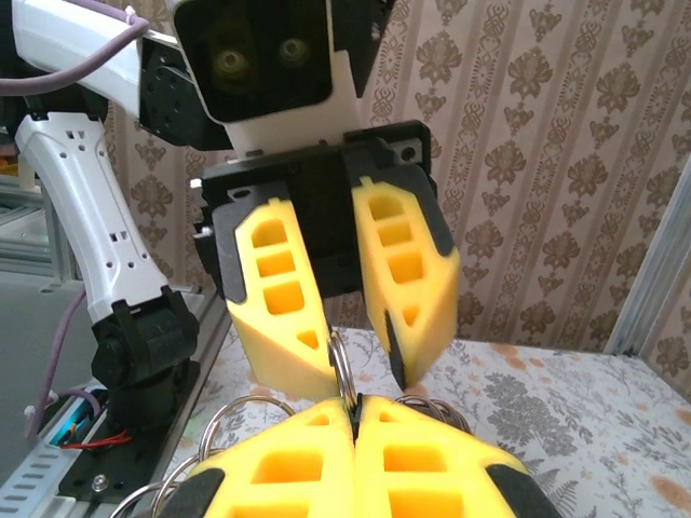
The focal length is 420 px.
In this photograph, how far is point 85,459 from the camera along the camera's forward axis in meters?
0.39

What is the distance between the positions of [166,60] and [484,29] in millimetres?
514

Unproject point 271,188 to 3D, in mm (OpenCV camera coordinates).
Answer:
(-27, -25, 149)

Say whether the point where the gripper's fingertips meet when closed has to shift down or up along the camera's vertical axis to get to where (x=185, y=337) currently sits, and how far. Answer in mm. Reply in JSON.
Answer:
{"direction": "down", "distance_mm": 41}

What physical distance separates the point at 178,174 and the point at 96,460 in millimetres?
430

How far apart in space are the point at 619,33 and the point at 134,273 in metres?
0.72

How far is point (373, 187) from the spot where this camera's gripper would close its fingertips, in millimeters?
78

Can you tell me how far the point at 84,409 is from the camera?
46.5cm

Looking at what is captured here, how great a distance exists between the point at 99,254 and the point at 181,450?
0.21m

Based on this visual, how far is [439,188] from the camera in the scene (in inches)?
27.34

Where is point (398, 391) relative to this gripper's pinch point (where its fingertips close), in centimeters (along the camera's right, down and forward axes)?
(6.6, 14.2, 47.1)

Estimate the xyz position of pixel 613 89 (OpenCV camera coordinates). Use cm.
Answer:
(40.7, -26.0, 63.9)

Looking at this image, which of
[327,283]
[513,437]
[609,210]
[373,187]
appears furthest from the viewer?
[609,210]

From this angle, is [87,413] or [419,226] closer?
[419,226]

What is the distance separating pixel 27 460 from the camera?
397 millimetres

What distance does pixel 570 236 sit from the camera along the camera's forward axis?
0.73 meters

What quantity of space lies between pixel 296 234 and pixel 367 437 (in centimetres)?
7.5

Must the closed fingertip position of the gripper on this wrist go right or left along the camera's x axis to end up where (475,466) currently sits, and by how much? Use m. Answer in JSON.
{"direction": "right", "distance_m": 0.018}

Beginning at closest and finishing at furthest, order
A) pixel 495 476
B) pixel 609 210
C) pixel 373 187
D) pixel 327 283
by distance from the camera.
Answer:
pixel 495 476 < pixel 373 187 < pixel 327 283 < pixel 609 210

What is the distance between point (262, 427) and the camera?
0.47 meters

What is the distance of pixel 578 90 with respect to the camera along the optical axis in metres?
0.64

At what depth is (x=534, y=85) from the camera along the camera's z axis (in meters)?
0.64

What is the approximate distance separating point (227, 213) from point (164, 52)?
0.576 feet

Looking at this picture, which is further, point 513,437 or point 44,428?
point 513,437

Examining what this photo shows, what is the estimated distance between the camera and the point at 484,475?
0.06 m

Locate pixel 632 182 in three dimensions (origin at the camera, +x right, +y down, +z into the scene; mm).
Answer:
(473, -126, 695)

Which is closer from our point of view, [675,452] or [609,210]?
[675,452]
